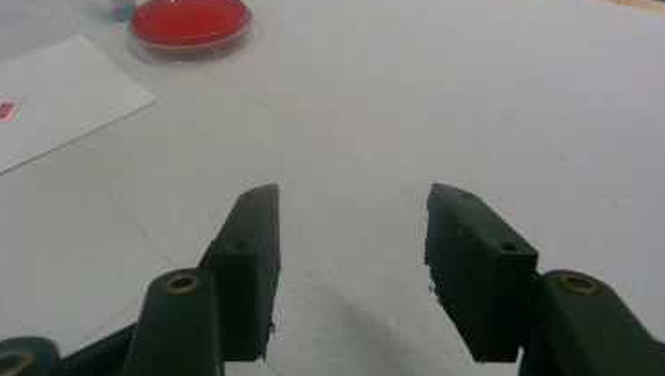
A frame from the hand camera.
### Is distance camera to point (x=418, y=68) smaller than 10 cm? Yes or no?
no

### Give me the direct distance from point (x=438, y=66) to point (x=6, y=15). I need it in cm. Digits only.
31.2

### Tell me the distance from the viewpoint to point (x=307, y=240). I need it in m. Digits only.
0.156

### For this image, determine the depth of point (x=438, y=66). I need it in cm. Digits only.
25.3

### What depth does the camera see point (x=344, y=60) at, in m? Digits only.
0.254

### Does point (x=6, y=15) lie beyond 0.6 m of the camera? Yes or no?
no

